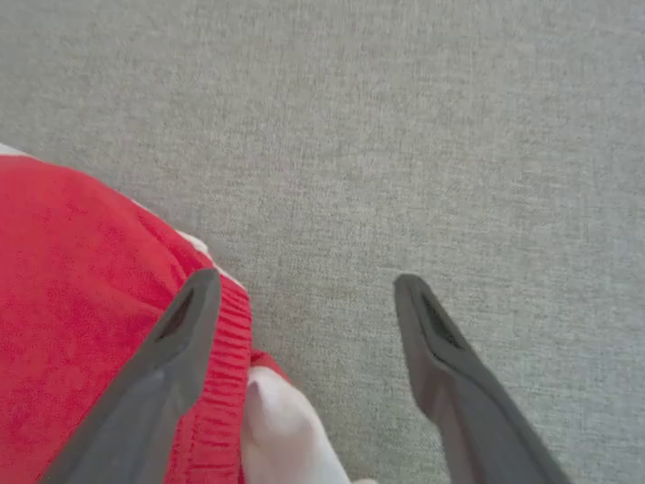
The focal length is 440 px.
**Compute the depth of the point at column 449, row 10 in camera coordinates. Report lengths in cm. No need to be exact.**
about 18 cm

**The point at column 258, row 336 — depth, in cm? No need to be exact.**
about 14 cm

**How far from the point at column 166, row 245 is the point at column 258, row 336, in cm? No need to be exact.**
about 4 cm

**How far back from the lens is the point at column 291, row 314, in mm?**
about 146 mm

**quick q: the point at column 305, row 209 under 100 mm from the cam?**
no

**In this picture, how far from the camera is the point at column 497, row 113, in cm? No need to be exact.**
about 17 cm

